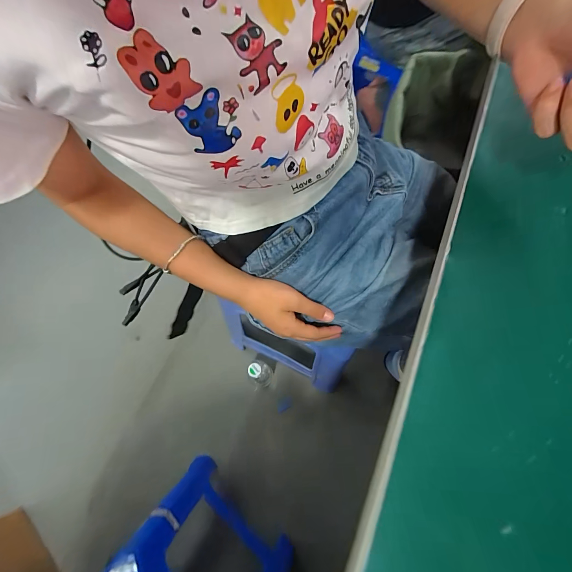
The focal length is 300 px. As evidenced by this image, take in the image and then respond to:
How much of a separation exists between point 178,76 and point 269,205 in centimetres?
16.2

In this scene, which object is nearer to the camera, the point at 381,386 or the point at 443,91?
the point at 443,91

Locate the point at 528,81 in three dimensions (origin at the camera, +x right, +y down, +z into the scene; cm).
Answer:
(18.2, -15.3, 21.9)

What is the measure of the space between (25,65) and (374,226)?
32.6 cm

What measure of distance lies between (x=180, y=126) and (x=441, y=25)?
33.48 inches

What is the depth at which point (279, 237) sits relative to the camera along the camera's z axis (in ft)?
1.095

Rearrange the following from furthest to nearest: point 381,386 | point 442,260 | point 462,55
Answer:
point 381,386 → point 462,55 → point 442,260

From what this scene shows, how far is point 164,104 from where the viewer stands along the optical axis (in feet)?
0.535

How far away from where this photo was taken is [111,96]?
0.493 ft

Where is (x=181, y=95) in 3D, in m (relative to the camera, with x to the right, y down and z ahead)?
(-0.057, -0.105, 0.164)

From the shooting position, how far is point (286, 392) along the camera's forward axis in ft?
3.039

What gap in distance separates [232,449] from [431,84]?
109.3cm

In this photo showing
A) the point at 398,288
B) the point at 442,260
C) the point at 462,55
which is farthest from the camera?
the point at 462,55

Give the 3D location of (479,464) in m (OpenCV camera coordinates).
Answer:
(0.270, 0.249, 0.414)

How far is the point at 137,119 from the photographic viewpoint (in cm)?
16.4

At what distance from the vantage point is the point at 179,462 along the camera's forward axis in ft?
2.734

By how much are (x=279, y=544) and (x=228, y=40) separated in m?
1.023

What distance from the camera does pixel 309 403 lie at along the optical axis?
92.8 cm

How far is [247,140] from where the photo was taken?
205mm

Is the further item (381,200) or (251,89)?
(381,200)

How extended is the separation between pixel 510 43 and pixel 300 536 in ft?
3.418

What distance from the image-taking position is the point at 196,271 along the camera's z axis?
34.8 centimetres
